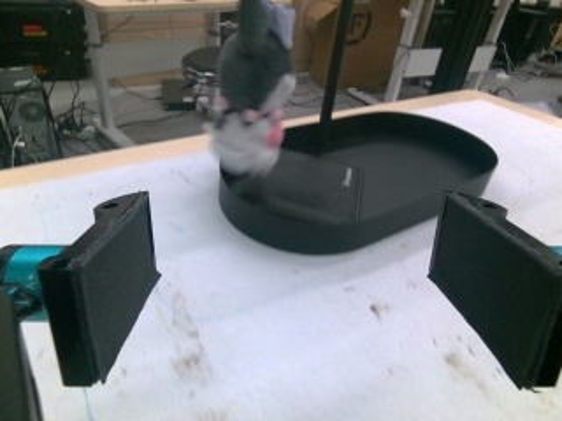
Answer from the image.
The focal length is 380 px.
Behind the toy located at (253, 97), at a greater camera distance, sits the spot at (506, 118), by 30.4 centimeters.
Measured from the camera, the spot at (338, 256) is 28.6 centimeters away.
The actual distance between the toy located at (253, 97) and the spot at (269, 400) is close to 19.6 centimeters.
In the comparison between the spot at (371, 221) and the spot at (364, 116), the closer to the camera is the spot at (371, 221).
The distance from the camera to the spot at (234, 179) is 33.7 centimeters.
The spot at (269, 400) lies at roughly 19.1 centimeters from the camera.
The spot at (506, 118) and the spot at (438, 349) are 47.6 centimeters apart.
